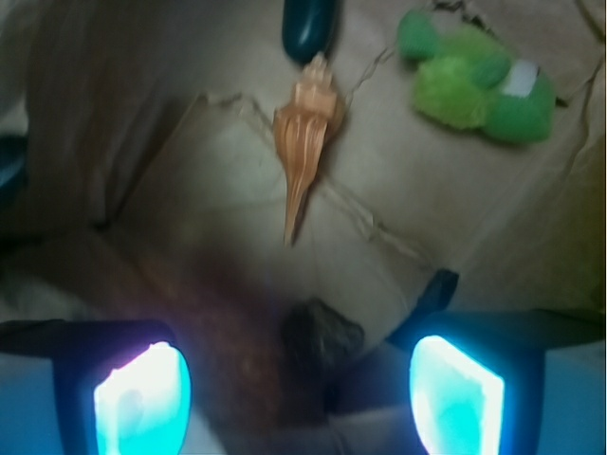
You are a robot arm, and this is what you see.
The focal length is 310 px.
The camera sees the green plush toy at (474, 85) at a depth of eleven centimetres.
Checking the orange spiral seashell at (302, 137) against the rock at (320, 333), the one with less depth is the orange spiral seashell.
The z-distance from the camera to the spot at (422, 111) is fourteen centimetres.
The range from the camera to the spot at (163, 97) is fifteen centimetres.
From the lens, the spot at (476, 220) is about fifteen centimetres away.
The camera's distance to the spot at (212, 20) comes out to fourteen centimetres.
